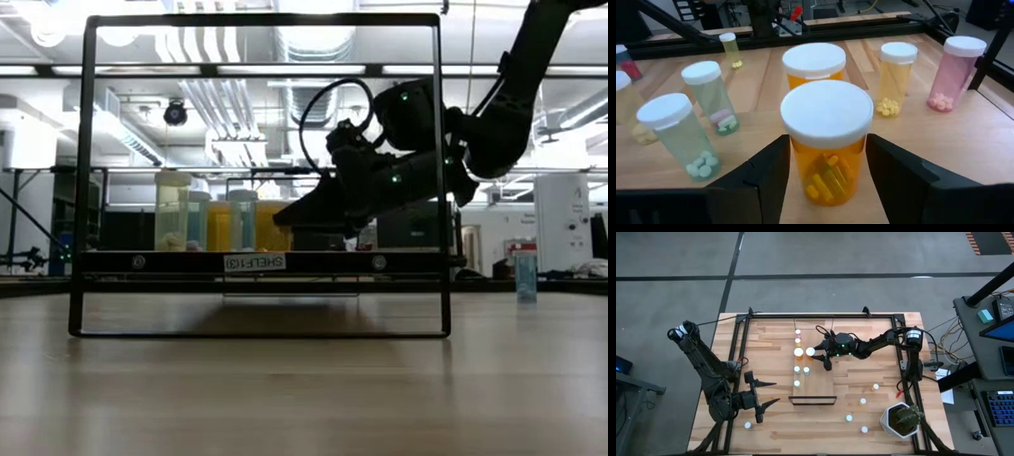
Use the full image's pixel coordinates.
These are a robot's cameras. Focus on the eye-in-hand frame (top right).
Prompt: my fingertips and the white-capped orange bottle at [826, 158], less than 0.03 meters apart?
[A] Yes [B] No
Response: A

